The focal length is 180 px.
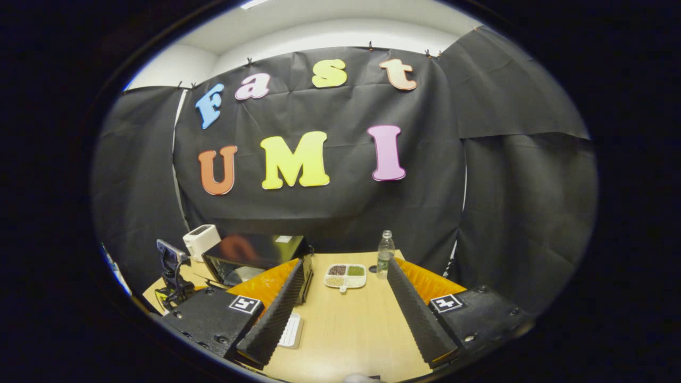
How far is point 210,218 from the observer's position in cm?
88.5

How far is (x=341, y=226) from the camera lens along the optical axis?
85.6cm

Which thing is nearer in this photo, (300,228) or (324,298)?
(324,298)

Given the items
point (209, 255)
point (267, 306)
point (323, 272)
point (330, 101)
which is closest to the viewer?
point (267, 306)

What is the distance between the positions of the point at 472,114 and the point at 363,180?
72.1 centimetres

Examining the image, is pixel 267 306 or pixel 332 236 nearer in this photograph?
pixel 267 306

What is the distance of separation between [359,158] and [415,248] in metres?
0.640

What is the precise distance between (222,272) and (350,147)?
33.34 inches

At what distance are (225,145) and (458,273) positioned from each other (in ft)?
5.421

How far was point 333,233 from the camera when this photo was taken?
0.863 m

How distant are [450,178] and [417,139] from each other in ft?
0.959

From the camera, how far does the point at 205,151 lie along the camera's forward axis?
31.54 inches

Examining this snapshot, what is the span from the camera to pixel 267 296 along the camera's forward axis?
8.1 centimetres

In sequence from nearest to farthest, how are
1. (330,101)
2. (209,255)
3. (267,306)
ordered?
(267,306)
(209,255)
(330,101)

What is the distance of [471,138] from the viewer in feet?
2.114

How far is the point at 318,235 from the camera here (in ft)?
2.849

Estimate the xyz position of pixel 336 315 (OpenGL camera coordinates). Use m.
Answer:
(-0.017, -0.412, -0.396)

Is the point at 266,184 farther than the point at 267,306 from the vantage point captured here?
Yes

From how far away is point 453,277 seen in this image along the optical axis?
80.6 centimetres

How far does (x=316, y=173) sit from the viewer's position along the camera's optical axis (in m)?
0.829

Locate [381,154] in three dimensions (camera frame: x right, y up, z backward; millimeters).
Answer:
(188, 221, -785)

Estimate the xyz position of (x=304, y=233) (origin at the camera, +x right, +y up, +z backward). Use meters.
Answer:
(-0.200, -0.228, -0.869)

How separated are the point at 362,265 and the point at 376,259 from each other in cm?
9.1
